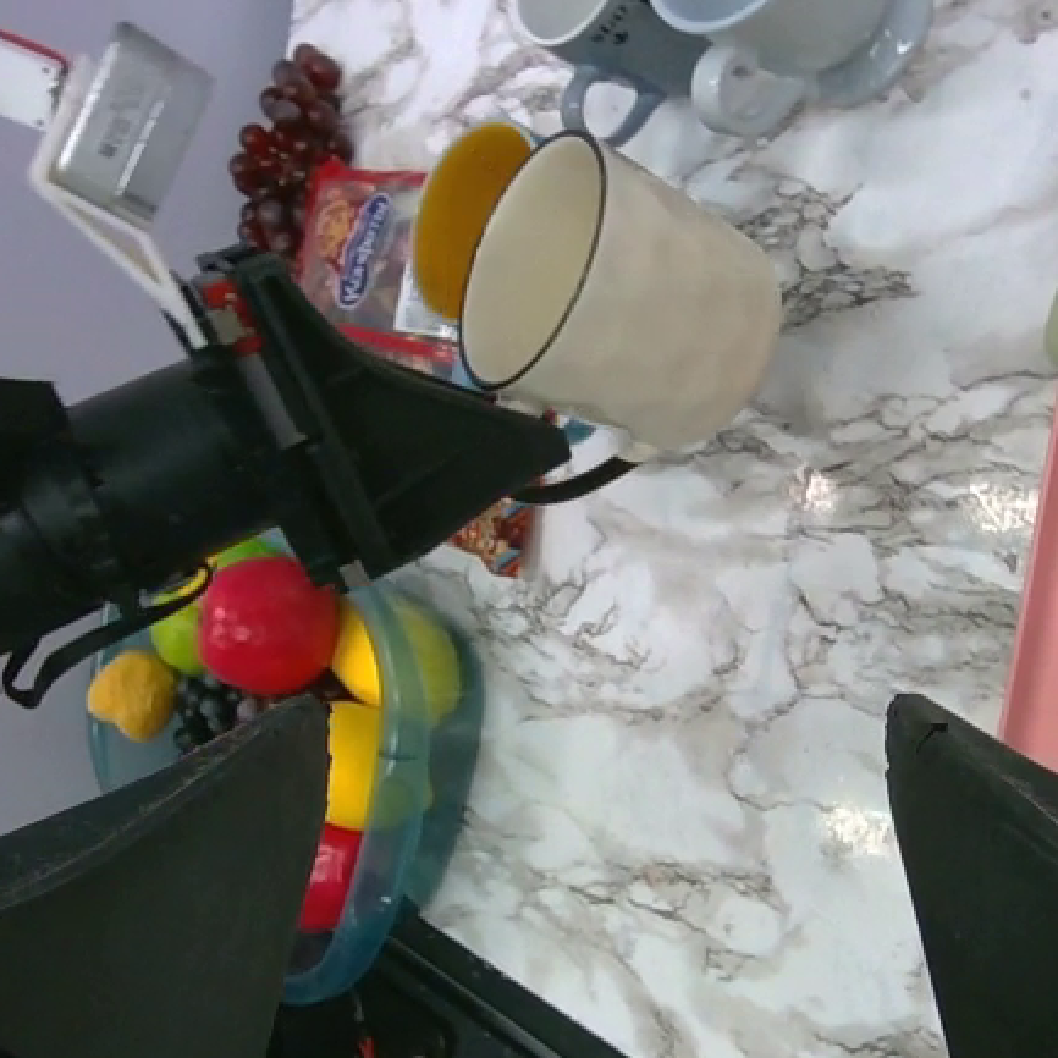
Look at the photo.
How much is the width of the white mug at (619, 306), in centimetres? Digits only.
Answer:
7.9
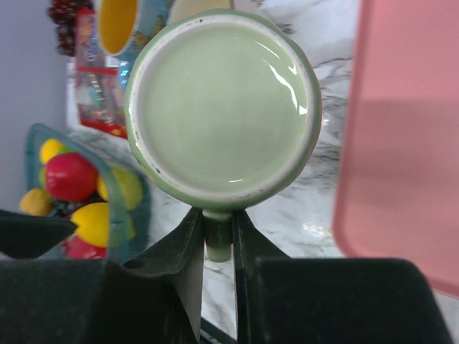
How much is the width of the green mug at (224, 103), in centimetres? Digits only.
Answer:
7.5
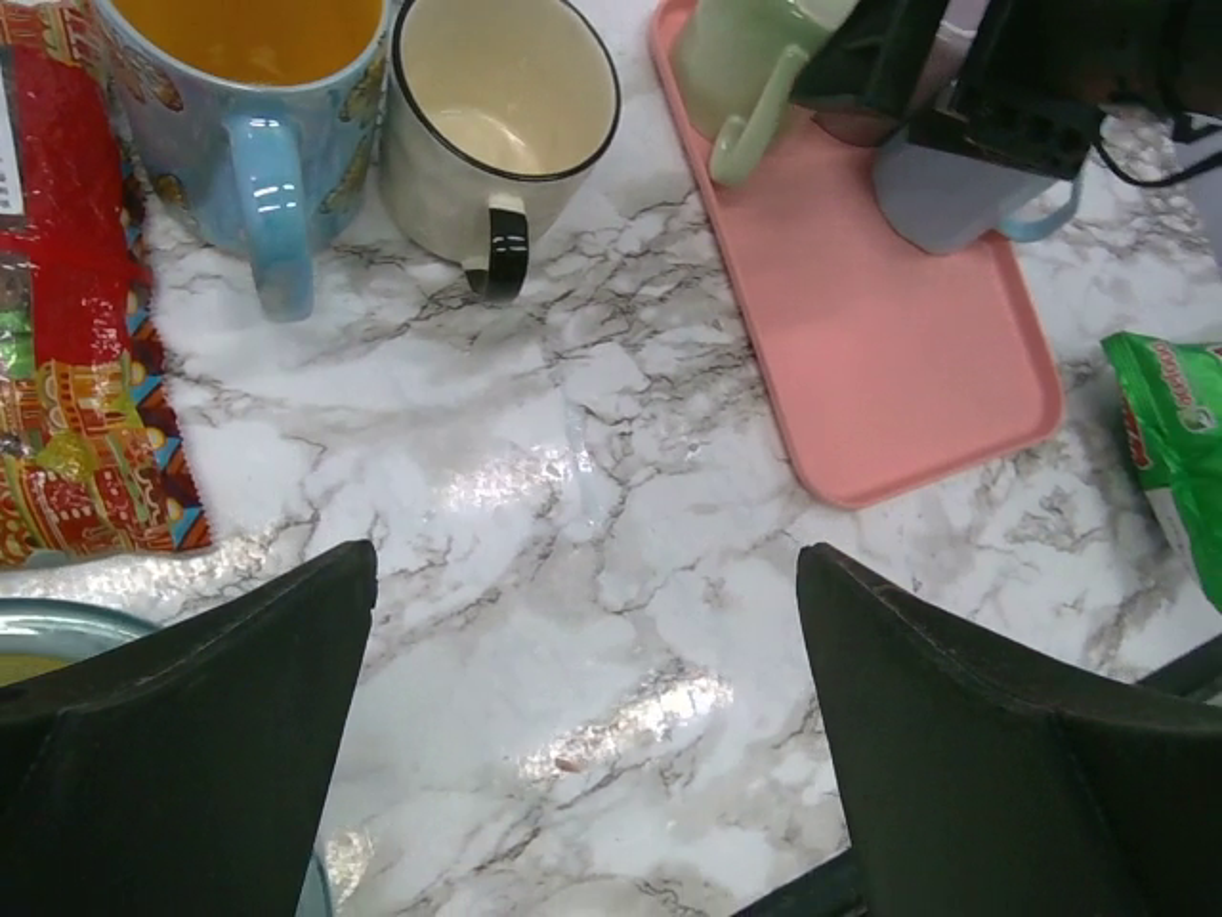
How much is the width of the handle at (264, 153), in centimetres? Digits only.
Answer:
1.8
